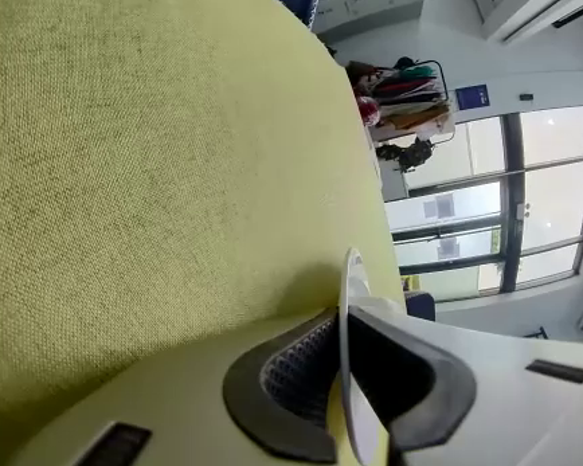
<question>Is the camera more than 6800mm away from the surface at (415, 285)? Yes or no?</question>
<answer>No</answer>
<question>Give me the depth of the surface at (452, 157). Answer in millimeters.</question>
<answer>Around 2320mm</answer>
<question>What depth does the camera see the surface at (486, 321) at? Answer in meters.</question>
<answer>Around 2.908m</answer>
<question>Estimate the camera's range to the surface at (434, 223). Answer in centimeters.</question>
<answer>Around 292.1cm</answer>
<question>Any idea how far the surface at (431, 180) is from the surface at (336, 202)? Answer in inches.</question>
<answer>Around 130.4in</answer>
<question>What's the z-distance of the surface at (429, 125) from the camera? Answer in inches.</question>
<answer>Around 70.5in</answer>
